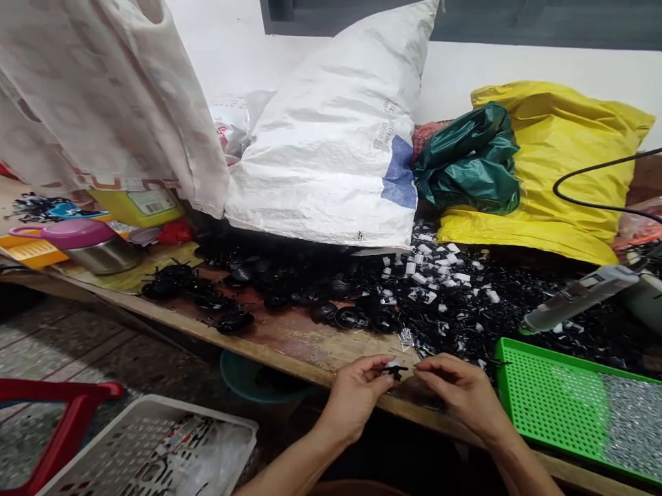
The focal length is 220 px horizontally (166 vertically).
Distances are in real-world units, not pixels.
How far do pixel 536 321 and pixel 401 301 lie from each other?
215 millimetres

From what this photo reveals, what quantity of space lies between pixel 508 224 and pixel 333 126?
0.444m

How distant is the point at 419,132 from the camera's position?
0.519 metres

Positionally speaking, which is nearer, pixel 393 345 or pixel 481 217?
pixel 393 345

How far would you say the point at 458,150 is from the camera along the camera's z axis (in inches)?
16.79

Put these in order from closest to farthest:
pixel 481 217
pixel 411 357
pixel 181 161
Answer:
pixel 411 357 < pixel 181 161 < pixel 481 217

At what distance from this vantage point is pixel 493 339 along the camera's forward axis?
1.039ft

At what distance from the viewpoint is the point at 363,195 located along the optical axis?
0.408 m

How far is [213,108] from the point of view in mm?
753

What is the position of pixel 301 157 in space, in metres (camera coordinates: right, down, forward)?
(-0.054, -0.239, 0.447)

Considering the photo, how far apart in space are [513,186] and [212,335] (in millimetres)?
646

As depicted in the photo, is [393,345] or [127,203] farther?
[127,203]

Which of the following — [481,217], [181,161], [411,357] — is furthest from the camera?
[481,217]

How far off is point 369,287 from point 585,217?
53.2cm

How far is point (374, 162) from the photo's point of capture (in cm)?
44.3

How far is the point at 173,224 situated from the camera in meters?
0.580

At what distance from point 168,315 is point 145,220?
0.226m

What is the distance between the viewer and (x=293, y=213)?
0.386 metres

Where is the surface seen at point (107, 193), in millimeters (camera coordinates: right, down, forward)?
(-349, -117, 420)

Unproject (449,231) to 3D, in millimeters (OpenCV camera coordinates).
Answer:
(284, -52, 481)

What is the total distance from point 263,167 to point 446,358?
51.0 centimetres

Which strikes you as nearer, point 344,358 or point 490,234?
point 344,358

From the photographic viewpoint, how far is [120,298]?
0.456 meters
